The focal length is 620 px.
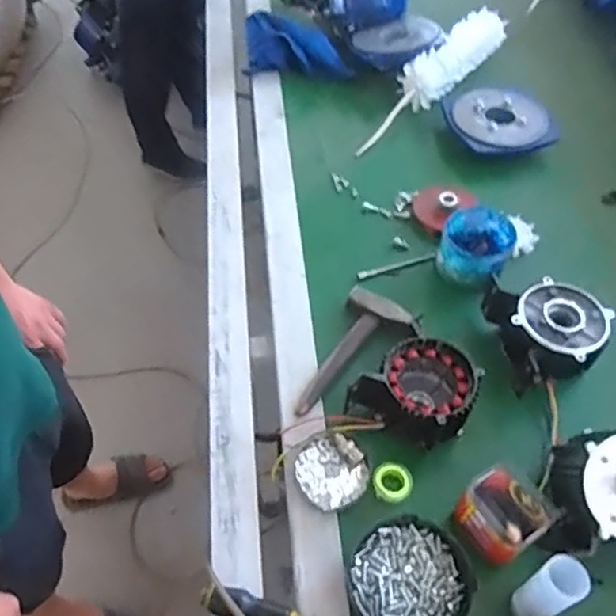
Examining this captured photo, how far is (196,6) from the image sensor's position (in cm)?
198.8

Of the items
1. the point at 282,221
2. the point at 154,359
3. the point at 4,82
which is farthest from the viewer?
the point at 4,82

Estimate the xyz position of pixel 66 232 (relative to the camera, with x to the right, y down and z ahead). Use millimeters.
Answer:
(-846, -265, 2138)

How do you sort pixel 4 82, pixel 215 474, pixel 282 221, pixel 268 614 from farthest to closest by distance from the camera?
1. pixel 4 82
2. pixel 282 221
3. pixel 215 474
4. pixel 268 614

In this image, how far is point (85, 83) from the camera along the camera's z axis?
2201mm

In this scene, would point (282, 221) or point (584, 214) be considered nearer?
point (282, 221)

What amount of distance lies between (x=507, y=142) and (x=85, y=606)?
1.310 m

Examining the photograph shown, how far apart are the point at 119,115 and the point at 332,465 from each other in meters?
1.785

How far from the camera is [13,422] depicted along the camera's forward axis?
0.721m

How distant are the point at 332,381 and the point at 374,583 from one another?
0.297 metres

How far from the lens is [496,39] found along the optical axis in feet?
4.574

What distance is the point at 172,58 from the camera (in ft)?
6.887

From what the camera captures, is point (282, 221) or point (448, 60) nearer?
point (282, 221)

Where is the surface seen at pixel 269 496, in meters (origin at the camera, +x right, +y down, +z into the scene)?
(-0.096, 0.470, 1.521)

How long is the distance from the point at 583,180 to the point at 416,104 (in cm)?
37.4

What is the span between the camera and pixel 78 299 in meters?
2.104

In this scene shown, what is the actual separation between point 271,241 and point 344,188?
0.189m

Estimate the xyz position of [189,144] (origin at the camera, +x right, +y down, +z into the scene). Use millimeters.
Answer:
(-418, -575, 2175)

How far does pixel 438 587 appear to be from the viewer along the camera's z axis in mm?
734

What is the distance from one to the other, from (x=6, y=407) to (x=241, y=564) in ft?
1.129

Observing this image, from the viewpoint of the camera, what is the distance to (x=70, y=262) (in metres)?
2.113

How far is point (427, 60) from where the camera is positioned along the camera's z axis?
132.0 centimetres

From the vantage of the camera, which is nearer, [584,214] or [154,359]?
[584,214]
